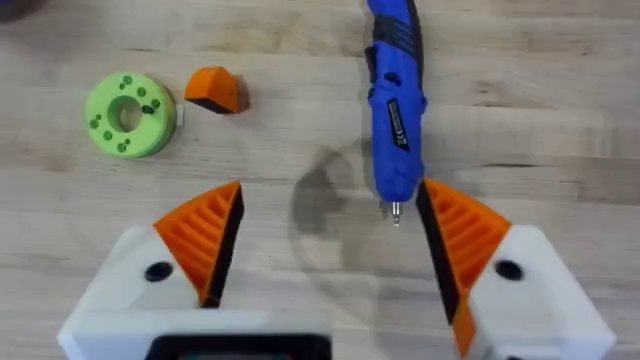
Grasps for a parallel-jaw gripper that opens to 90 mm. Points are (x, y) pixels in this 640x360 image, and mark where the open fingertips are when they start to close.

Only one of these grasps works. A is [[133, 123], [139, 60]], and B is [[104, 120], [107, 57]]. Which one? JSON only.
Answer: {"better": "A", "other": "finger_hits_object"}

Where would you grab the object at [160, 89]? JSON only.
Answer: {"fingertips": [[135, 115], [146, 67]]}

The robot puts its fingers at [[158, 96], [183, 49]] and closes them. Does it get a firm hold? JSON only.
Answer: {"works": false, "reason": "misses"}

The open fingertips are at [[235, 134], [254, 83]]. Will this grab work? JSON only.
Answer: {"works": false, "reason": "misses"}

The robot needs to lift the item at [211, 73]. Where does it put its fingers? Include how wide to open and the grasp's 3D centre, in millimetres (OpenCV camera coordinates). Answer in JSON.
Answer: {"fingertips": [[206, 52], [210, 122]], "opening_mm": 63, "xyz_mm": [-105, -79, 330]}

